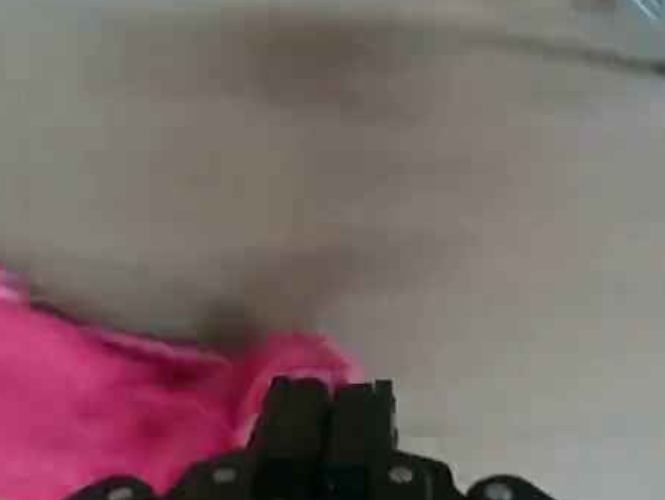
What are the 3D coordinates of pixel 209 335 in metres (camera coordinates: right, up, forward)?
(-0.059, -0.041, 0.287)

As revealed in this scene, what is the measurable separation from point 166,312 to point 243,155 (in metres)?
0.086

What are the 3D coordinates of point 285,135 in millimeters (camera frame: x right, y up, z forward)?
(-20, 49, 245)

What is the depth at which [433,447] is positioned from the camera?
341mm

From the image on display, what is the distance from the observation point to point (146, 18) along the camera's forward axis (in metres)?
0.218

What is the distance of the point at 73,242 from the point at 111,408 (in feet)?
0.259

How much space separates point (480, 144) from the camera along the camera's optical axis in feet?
0.841

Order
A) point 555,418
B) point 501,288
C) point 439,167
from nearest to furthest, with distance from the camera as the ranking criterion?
1. point 439,167
2. point 501,288
3. point 555,418

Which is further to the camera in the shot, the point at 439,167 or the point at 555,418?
the point at 555,418

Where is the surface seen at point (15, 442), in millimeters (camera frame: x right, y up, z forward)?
(-146, -89, 279)

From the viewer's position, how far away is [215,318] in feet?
0.926

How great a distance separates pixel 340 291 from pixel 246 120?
0.095m

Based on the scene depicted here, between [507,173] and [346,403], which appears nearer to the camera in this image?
[346,403]

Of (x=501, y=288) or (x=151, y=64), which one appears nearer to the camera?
(x=151, y=64)

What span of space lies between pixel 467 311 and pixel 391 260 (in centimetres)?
5.3

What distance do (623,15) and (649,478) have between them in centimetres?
30.8

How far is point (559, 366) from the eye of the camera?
32.4cm

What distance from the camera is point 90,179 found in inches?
9.62

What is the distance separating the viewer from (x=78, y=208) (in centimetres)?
25.0

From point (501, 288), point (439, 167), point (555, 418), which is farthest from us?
point (555, 418)

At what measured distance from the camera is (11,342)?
0.878ft

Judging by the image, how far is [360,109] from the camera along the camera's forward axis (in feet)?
0.798

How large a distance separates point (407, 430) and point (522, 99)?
19.4 centimetres
